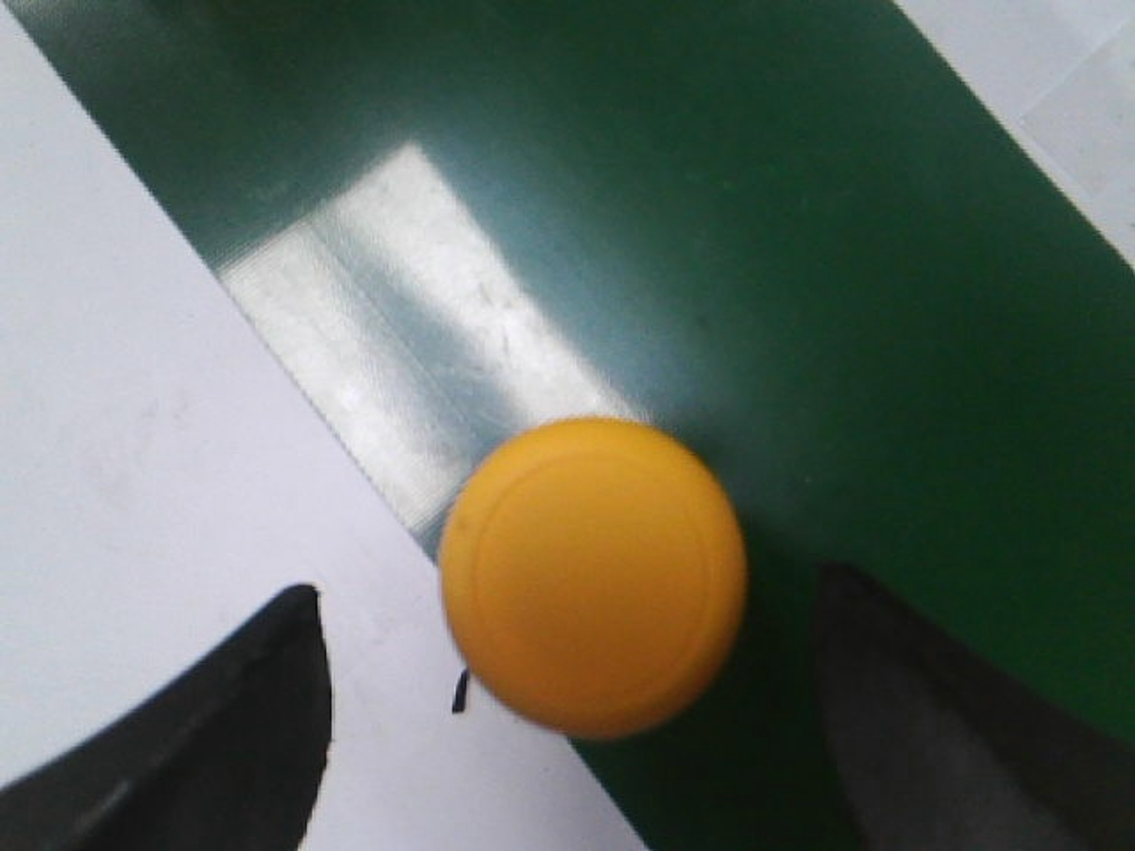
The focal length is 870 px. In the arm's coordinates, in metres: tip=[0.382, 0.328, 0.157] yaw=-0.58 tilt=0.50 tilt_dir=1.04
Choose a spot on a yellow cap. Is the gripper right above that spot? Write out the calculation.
Yellow cap: at (594, 575)
Going straight down, the gripper lands at: (584, 644)
Offset right in the image ≈ 0.001 m
Offset up in the image ≈ 0.009 m
Image right, in the arm's axes = (cos(yaw), sin(yaw)) = (cos(-0.58), sin(-0.58)) = (0.836, -0.548)
Image up, in the arm's axes = (-sin(yaw), cos(yaw)) = (0.548, 0.836)
Move = offset right × image right + offset up × image up = 0.001 × (0.836, -0.548) + 0.009 × (0.548, 0.836) = (0.006, 0.007) m
New position = tip + move = (0.382, 0.328) + (0.006, 0.007) = (0.388, 0.335) m
Distance to move = √(0.006² + 0.007²) = 0.009 m
Lined up (within 0.02 m)? 0.009 < 0.02, so yes
